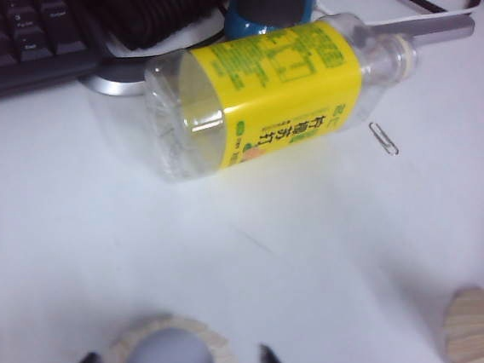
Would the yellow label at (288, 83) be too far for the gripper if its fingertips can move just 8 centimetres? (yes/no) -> yes
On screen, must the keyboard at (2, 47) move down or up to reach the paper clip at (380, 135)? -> down
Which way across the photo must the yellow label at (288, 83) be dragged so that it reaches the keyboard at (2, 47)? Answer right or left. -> left
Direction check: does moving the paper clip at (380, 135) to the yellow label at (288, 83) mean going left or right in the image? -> left
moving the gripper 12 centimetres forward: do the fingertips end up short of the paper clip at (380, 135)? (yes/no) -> yes
